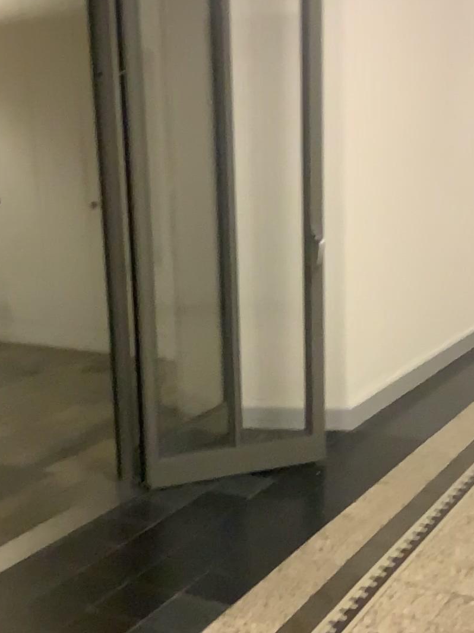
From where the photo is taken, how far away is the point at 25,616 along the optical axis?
2.93 metres

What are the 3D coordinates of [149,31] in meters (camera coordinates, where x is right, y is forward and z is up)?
(-0.41, 4.60, 1.36)

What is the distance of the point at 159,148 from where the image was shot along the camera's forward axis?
4752 mm

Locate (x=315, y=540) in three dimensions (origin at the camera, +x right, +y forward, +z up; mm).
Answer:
(285, 3400, -816)

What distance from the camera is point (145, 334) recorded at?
171 inches

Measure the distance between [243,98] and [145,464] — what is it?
5.79 ft

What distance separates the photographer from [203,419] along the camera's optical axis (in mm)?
4404

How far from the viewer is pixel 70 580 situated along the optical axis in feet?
10.3

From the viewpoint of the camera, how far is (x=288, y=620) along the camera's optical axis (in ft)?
9.33

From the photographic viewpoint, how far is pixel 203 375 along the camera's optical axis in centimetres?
474

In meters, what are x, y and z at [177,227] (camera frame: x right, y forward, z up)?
(-0.30, 4.81, 0.45)

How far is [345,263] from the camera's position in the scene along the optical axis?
453cm

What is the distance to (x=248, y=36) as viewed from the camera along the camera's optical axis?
441 centimetres

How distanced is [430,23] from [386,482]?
2516 millimetres
